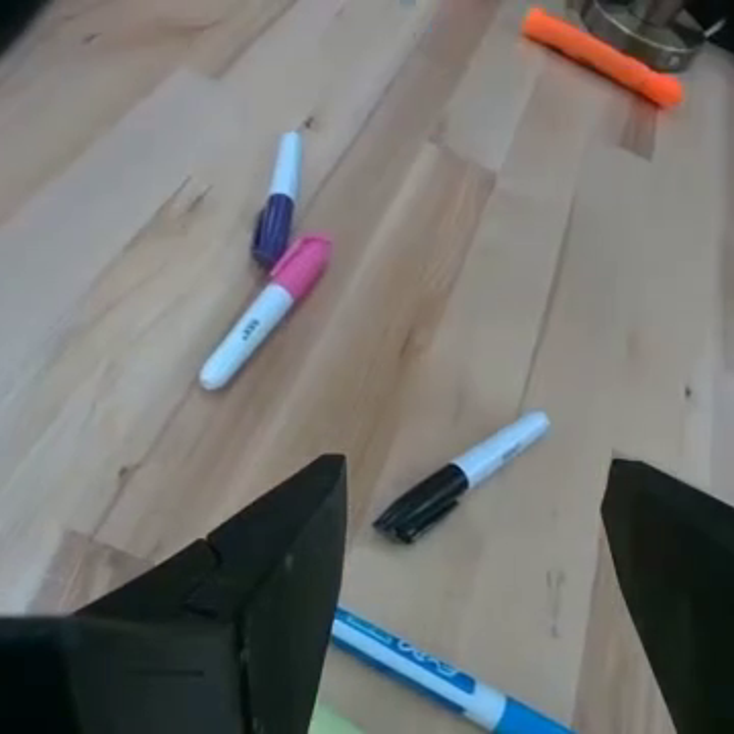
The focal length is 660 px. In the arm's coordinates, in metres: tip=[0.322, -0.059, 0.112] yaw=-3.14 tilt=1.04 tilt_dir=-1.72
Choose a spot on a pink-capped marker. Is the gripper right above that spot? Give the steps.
Pink-capped marker: pixel (300, 268)
Going straight down, the gripper lands at: (354, 675)
Gap right in the image ≈ -0.036 m
Gap up in the image ≈ 0.151 m
Image right, in the arm's axes = (cos(yaw), sin(yaw)) = (cos(-3.14), sin(-3.14)) = (-1.000, -0.002)
Image up, in the arm's axes = (-sin(yaw), cos(yaw)) = (0.002, -1.000)
Move = gap right * image right + gap up * image up = -0.036 * (-1.000, -0.002) + 0.151 * (0.002, -1.000) = (0.036, -0.151) m
Target = tip + move = (0.322, -0.059) + (0.036, -0.151) = (0.358, -0.210) m
Length of the move = sqrt(0.036^2 + (-0.151)^2) = 0.155 m
Lined up (within 0.02 m)? 0.155 >= 0.02, so no
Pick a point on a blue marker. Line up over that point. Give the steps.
Blue marker: pixel (390, 653)
Going straight down, the gripper lands at: (354, 675)
Gap right in the image ≈ 0.009 m
Gap up in the image ≈ 0.005 m
Image right, in the arm's axes = (cos(yaw), sin(yaw)) = (cos(-3.14), sin(-3.14)) = (-1.000, -0.002)
Image up, in the arm's axes = (-sin(yaw), cos(yaw)) = (0.002, -1.000)
Move = gap right * image right + gap up * image up = 0.009 * (-1.000, -0.002) + 0.005 * (0.002, -1.000) = (-0.009, -0.005) m
Target = tip + move = (0.322, -0.059) + (-0.009, -0.005) = (0.313, -0.064) m
Length of the move = sqrt((-0.009)^2 + (-0.005)^2) = 0.010 m
Lined up already (within 0.02 m)? 0.010 < 0.02, so yes
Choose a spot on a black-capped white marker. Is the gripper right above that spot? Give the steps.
Black-capped white marker: pixel (427, 502)
Going straight down, the gripper lands at: (354, 675)
Gap right in the image ≈ 0.019 m
Gap up in the image ≈ 0.055 m
Image right, in the arm's axes = (cos(yaw), sin(yaw)) = (cos(-3.14), sin(-3.14)) = (-1.000, -0.002)
Image up, in the arm's axes = (-sin(yaw), cos(yaw)) = (0.002, -1.000)
Move = gap right * image right + gap up * image up = 0.019 * (-1.000, -0.002) + 0.055 * (0.002, -1.000) = (-0.019, -0.055) m
Target = tip + move = (0.322, -0.059) + (-0.019, -0.055) = (0.303, -0.114) m
Length of the move = sqrt((-0.019)^2 + (-0.055)^2) = 0.058 m
Lined up (within 0.02 m)? 0.058 >= 0.02, so no
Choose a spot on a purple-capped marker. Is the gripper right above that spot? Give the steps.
Purple-capped marker: pixel (278, 215)
Going straight down, the gripper lands at: (354, 675)
Gap right in the image ≈ -0.050 m
Gap up in the image ≈ 0.179 m
Image right, in the arm's axes = (cos(yaw), sin(yaw)) = (cos(-3.14), sin(-3.14)) = (-1.000, -0.002)
Image up, in the arm's axes = (-sin(yaw), cos(yaw)) = (0.002, -1.000)
Move = gap right * image right + gap up * image up = -0.050 * (-1.000, -0.002) + 0.179 * (0.002, -1.000) = (0.050, -0.179) m
Target = tip + move = (0.322, -0.059) + (0.050, -0.179) = (0.372, -0.238) m
Length of the move = sqrt(0.050^2 + (-0.179)^2) = 0.186 m
Lined up (within 0.02 m)? 0.186 >= 0.02, so no
